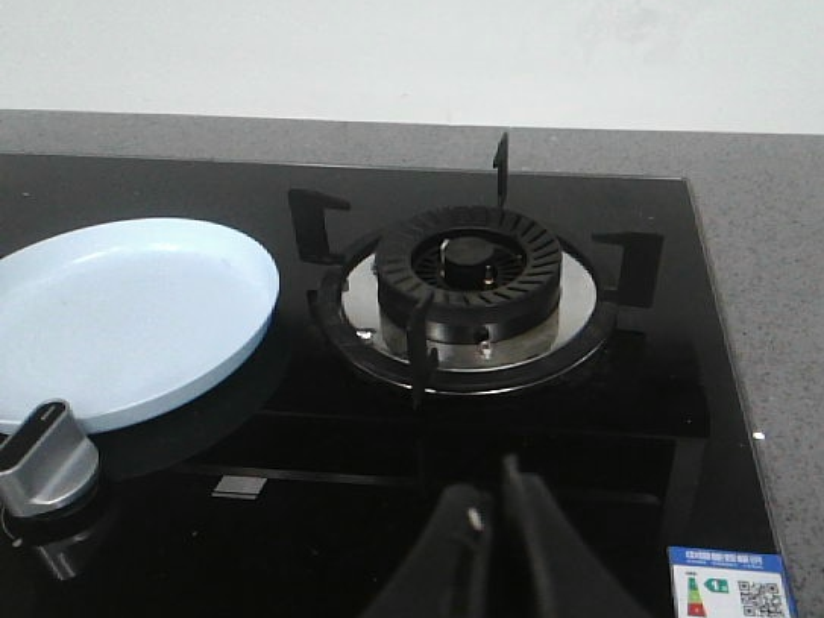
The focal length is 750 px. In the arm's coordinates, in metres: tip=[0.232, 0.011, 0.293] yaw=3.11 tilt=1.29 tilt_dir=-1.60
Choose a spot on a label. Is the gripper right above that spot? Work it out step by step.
Label: at (733, 600)
Where the gripper would land: (500, 538)
Gap right in the image: about 0.090 m
Gap up in the image: about 0.100 m (as if seen from straight overhead; perspective puts the point's pixel below the landing spot)
Image right, in the arm's axes = (cos(yaw), sin(yaw)) = (cos(3.11), sin(3.11)) = (-1.000, 0.032)
Image up, in the arm's axes = (-sin(yaw), cos(yaw)) = (-0.032, -1.000)
Move = gap right * image right + gap up * image up = 0.090 * (-1.000, 0.032) + 0.100 * (-0.032, -1.000) = (-0.093, -0.097) m
Goal = tip + move = (0.232, 0.011) + (-0.093, -0.097) = (0.139, -0.086) m
Distance to move = sqrt((-0.093)^2 + (-0.097)^2) = 0.134 m
Lined up (within 0.02 m)? 0.134 >= 0.02, so no
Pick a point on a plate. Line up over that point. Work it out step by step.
Plate: at (129, 316)
Where the gripper would land: (500, 538)
Gap right in the image: about -0.212 m
Gap up in the image: about 0.279 m
Image right, in the arm's axes = (cos(yaw), sin(yaw)) = (cos(3.11), sin(3.11)) = (-1.000, 0.032)
Image up, in the arm's axes = (-sin(yaw), cos(yaw)) = (-0.032, -1.000)
Move = gap right * image right + gap up * image up = -0.212 * (-1.000, 0.032) + 0.279 * (-0.032, -1.000) = (0.203, -0.286) m
Goal = tip + move = (0.232, 0.011) + (0.203, -0.286) = (0.435, -0.275) m
Distance to move = sqrt(0.203^2 + (-0.286)^2) = 0.351 m
Lined up already (within 0.02 m)? 0.351 >= 0.02, so no
